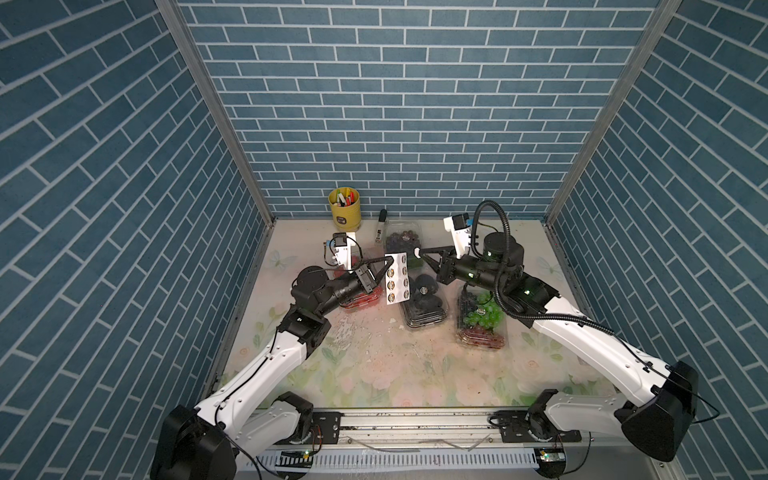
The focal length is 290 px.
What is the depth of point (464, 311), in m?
0.88
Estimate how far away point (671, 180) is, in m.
0.72
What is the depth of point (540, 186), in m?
1.16
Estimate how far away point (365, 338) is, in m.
0.91
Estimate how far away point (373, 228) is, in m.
1.20
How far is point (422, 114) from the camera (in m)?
0.93
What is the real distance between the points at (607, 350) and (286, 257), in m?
0.99
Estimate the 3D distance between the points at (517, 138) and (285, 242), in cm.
93.1
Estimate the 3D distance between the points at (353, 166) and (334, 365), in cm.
67.6
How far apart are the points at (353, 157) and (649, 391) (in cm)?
96.6
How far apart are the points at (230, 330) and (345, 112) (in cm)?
80.3
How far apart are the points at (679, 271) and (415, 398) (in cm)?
72.2
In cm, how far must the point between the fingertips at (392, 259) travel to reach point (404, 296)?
10.2
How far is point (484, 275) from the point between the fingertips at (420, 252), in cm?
16.6
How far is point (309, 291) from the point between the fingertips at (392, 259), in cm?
21.9
